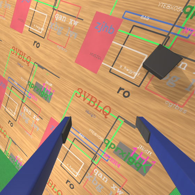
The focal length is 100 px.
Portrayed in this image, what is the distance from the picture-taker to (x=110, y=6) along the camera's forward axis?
0.24 metres

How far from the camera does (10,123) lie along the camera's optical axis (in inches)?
16.12

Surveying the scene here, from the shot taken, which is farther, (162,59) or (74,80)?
(74,80)

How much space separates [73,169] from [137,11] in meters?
0.44

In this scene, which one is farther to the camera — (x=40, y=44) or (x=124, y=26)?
(x=40, y=44)

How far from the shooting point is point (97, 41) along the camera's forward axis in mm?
261

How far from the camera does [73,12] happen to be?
0.28 m

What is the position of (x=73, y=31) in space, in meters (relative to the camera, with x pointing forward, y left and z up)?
(0.284, 0.064, 0.178)

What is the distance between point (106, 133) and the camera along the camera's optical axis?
264mm

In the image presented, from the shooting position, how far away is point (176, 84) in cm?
20.5

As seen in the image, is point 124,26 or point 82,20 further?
point 82,20

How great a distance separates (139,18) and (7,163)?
9.001 feet

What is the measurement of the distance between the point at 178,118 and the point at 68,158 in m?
0.30

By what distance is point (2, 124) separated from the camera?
43.1 cm

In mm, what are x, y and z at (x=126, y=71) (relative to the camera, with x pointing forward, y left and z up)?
(239, -66, 58)

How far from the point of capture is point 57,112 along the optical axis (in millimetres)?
319

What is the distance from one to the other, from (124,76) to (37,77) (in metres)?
0.28
